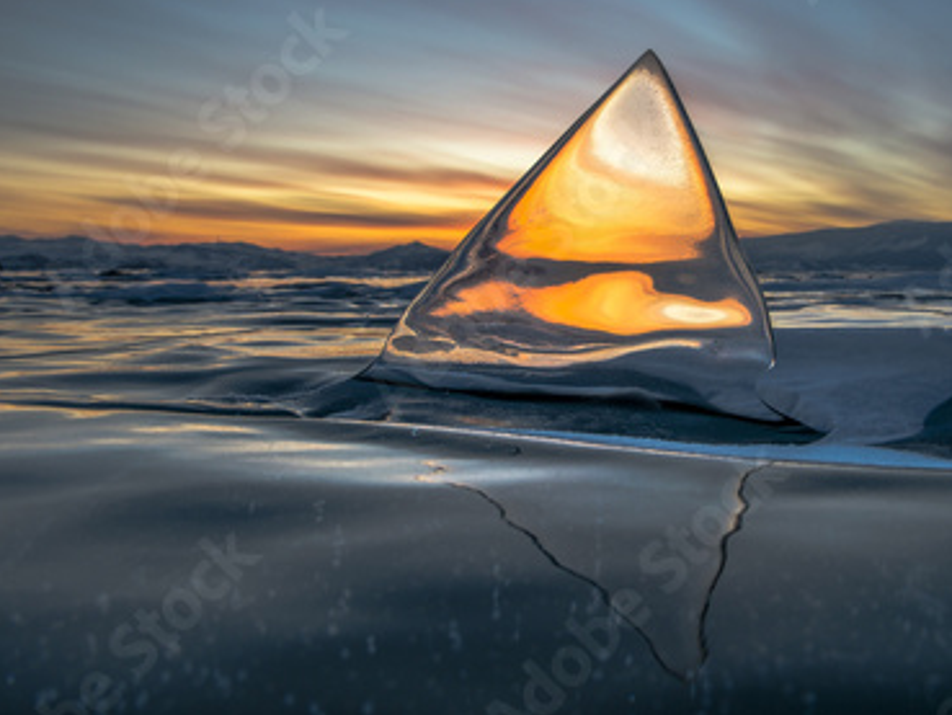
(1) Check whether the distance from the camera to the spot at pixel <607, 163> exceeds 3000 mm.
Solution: no
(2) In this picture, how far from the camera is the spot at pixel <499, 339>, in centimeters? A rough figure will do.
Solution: 120 cm
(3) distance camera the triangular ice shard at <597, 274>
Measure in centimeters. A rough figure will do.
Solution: 120 cm
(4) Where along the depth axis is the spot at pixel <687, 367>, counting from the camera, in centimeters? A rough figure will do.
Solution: 112 cm
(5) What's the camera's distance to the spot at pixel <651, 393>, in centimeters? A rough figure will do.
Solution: 110 cm
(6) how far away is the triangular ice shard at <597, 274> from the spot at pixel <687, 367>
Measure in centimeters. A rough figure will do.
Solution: 17 cm
